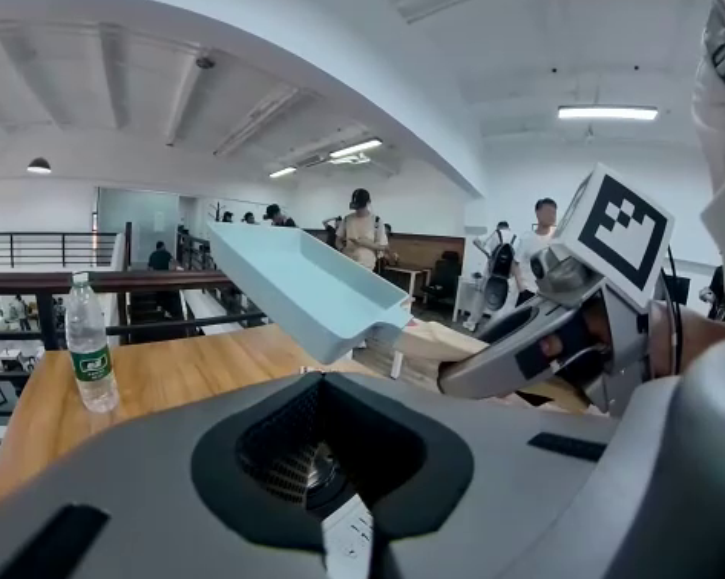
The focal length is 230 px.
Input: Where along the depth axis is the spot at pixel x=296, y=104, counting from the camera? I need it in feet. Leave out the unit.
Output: 9.8
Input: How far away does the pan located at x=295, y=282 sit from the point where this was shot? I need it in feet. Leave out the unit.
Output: 0.9
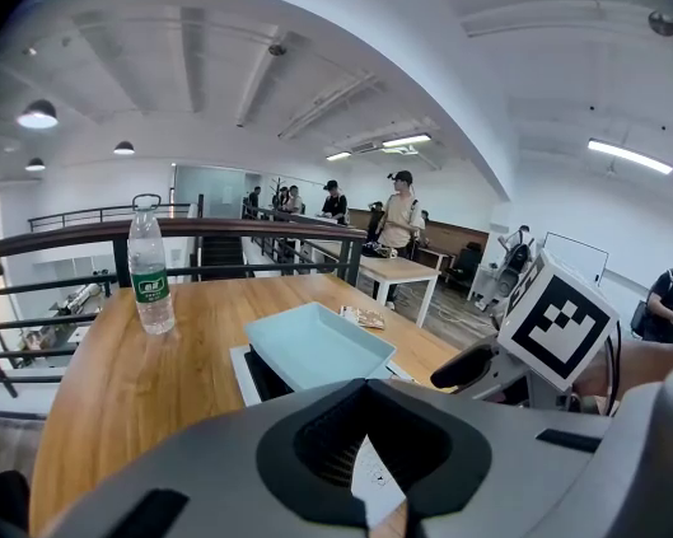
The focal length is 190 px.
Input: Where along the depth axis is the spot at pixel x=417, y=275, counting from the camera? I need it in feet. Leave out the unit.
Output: 4.8
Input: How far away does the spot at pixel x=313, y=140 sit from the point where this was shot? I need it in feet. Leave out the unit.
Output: 18.5
